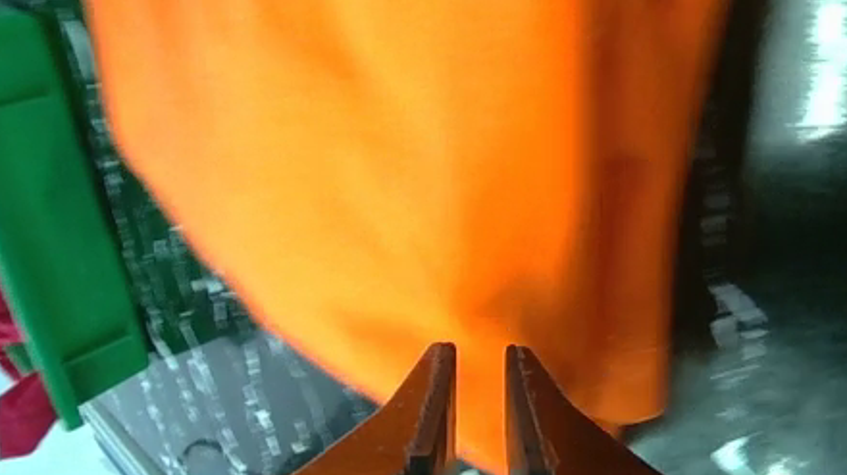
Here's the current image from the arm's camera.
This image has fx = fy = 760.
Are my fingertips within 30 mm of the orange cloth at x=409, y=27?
No.
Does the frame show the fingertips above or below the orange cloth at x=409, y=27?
Below.
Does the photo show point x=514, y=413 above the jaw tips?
No.
